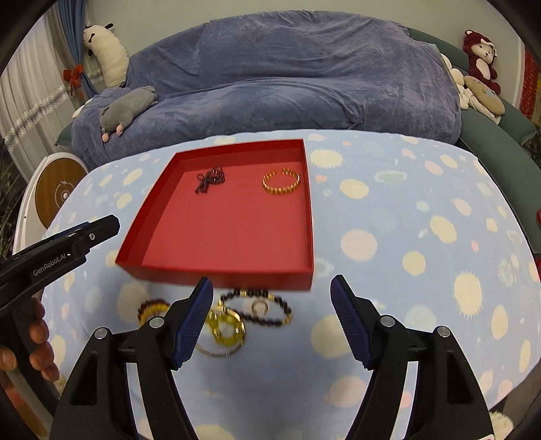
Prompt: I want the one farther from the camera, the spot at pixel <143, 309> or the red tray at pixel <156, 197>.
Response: red tray at pixel <156, 197>

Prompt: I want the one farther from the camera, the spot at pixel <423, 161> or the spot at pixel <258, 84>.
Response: spot at pixel <258, 84>

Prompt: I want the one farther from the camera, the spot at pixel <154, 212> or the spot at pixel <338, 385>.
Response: spot at pixel <154, 212>

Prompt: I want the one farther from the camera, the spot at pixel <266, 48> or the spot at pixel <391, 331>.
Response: spot at pixel <266, 48>

